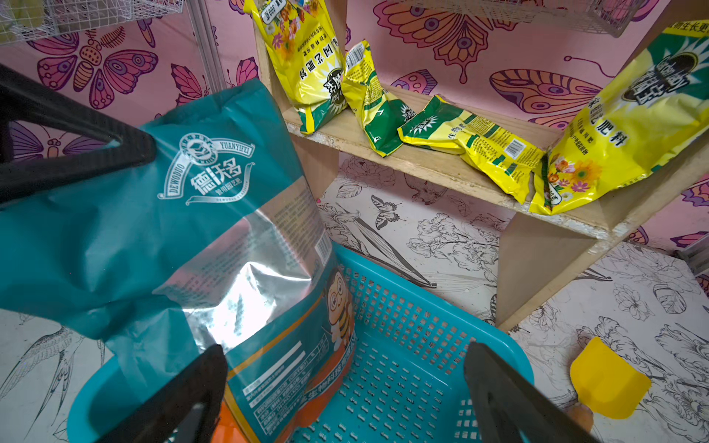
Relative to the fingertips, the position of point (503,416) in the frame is lower.
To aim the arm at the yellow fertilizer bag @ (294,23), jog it 0.057 meters to the left and 0.138 meters up.
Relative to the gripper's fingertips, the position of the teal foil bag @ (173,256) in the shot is higher.
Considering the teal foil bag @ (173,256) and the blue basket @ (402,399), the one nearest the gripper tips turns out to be the teal foil bag.
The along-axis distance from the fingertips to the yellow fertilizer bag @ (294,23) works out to 0.240 meters.
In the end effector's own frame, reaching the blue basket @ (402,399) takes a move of 0.066 meters to the right, 0.237 meters down and 0.119 meters forward.
